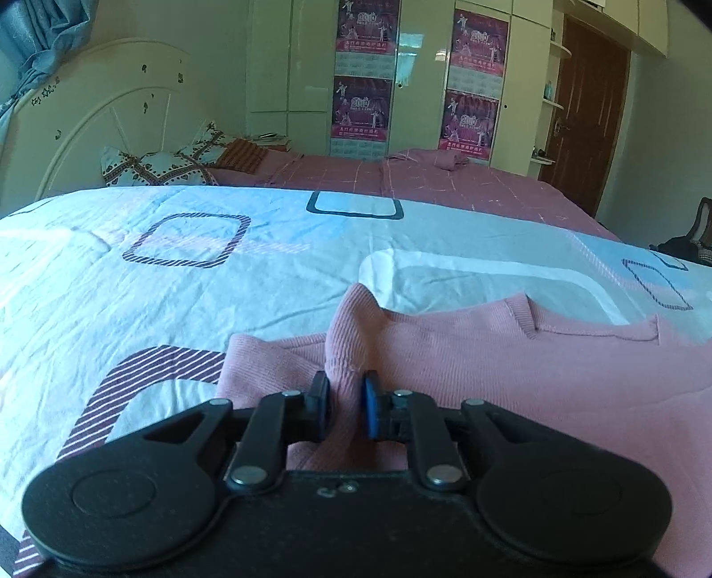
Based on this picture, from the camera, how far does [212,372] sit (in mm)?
165

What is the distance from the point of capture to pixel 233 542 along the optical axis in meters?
0.041

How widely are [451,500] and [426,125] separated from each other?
231.4cm

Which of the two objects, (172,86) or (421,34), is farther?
(421,34)

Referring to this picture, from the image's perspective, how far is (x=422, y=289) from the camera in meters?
0.241

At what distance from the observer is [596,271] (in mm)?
292

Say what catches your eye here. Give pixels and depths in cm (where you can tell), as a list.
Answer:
- patterned bedsheet (200, 303): 20.8 cm
- small pink ribbed sweater (490, 356): 18.1 cm
- pink bedspread (445, 178): 130.4 cm
- white headboard (89, 111)

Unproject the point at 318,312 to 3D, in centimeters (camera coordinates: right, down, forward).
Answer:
(-1.9, 0.7, 21.0)

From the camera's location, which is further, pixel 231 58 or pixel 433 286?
pixel 231 58

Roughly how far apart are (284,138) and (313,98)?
1.111 feet

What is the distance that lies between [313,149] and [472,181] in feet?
3.993

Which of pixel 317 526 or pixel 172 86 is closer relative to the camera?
pixel 317 526

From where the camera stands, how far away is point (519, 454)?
6.1 cm

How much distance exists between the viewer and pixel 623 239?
2269 millimetres

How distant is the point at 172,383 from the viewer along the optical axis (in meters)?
0.154

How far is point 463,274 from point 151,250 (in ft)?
0.888

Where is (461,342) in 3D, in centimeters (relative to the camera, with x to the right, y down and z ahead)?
(6.6, 2.4, 18.7)

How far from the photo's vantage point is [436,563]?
3.8 cm
